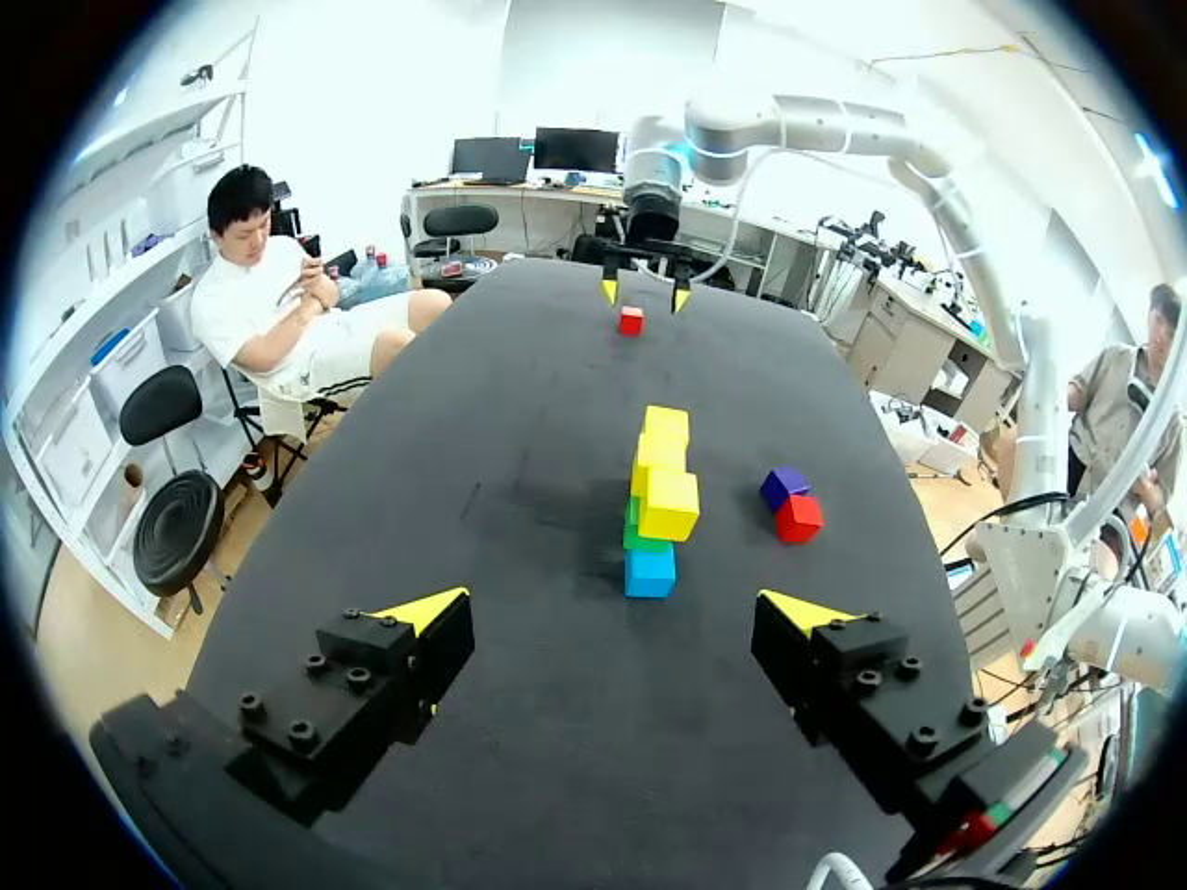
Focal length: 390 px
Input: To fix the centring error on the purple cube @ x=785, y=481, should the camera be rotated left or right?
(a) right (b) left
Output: (a) right
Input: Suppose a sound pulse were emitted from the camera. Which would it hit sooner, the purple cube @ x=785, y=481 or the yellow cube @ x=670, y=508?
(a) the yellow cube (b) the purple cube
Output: (a) the yellow cube
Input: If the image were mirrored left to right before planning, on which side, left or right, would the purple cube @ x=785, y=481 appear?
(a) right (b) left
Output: (b) left
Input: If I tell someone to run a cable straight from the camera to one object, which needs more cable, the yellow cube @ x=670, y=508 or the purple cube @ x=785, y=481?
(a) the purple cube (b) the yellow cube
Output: (a) the purple cube
